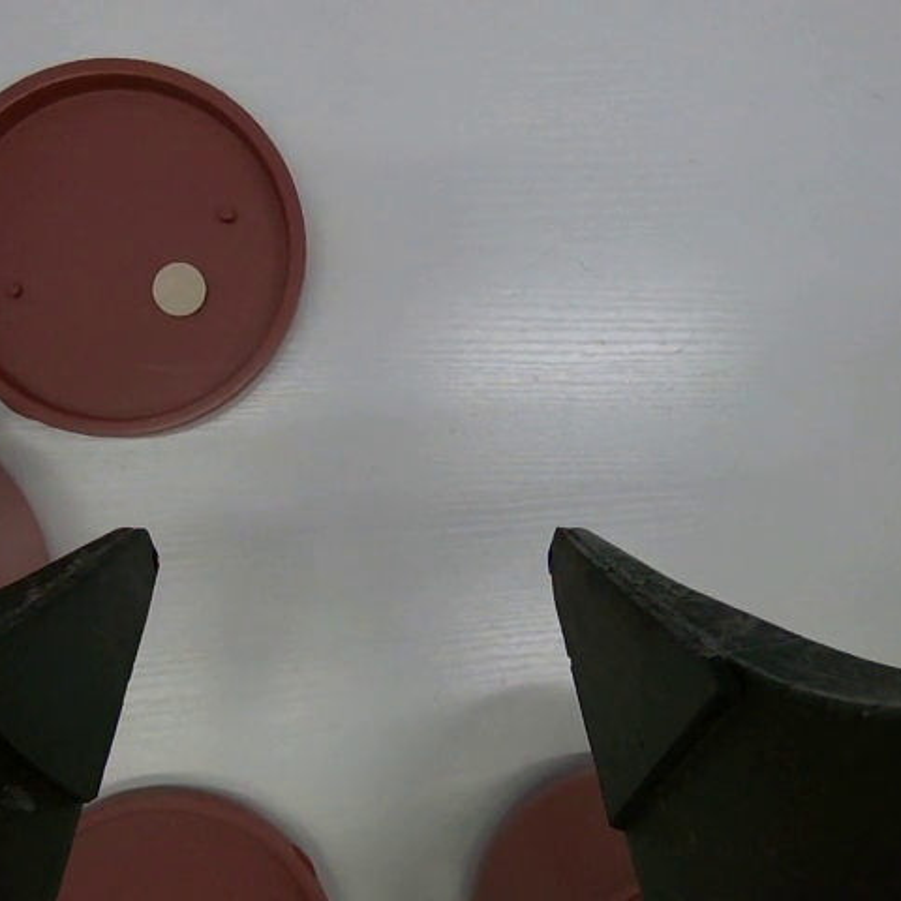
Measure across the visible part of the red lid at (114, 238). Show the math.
Real size ≈ 14.3 cm
Endpoints: (114, 61), (114, 434)
Size in the image = 434 - 61 = 373 px
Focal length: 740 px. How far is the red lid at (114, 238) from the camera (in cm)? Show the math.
Distance = focal length × real size / size in the image = 740 × 14.3 / 373 = 28.4 cm
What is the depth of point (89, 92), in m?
0.284
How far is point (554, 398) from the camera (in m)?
0.319
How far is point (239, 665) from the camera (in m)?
0.309
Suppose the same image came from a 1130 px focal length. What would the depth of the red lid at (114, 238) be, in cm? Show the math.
Distance = focal length × real size / size in the image = 1130 × 14.3 / 373 = 43.3 cm
